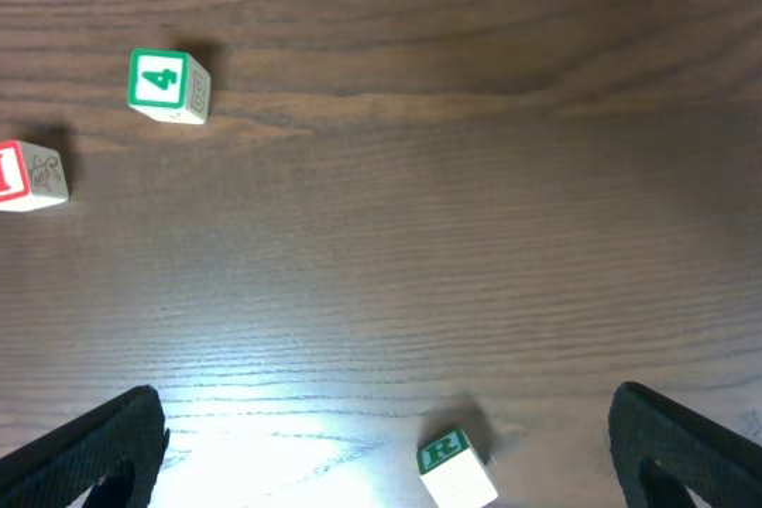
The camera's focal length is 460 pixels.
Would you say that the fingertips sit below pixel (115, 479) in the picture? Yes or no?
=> No.
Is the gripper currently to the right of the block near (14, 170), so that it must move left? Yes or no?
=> yes
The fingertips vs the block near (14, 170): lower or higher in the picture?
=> Lower.
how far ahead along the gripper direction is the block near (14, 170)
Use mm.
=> 154mm forward.
